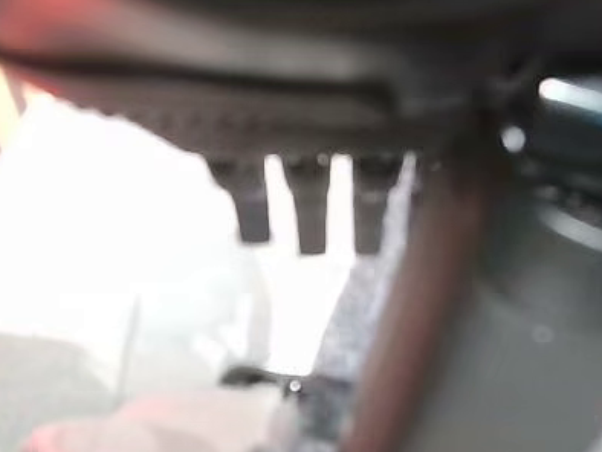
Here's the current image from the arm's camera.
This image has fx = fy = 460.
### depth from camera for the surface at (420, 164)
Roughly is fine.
around 7 cm

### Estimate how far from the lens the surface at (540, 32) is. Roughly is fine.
around 5 cm

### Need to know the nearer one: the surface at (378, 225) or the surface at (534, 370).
the surface at (534, 370)

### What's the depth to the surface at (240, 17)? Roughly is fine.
around 5 cm

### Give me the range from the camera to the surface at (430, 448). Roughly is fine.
around 6 cm

